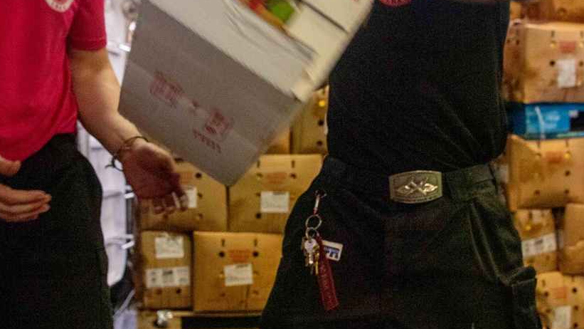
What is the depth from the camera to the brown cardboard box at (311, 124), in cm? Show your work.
Opposite edges: (324, 86), (322, 155)
True span across the view ≈ 33.5 cm
Apparent span = √((324 − 322)² + (155 − 86)²) = 69 px
Focal length ≈ 800 px
Distance = focal length × true span ÷ apparent span = 800 × 33.5 ÷ 69 = 388.4 cm
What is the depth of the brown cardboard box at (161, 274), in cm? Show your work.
Opposite edges: (163, 231), (163, 308)
True span across the view ≈ 37.3 cm
Apparent span = 308 − 231 = 77 px
Distance = focal length × true span ÷ apparent span = 800 × 37.3 ÷ 77 = 387.5 cm
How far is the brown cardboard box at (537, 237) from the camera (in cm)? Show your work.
Opposite edges: (532, 209), (541, 272)
True span across the view ≈ 32.8 cm
Apparent span = √((541 − 532)² + (272 − 209)²) = 64 px
Distance = focal length × true span ÷ apparent span = 800 × 32.8 ÷ 64 = 410.0 cm
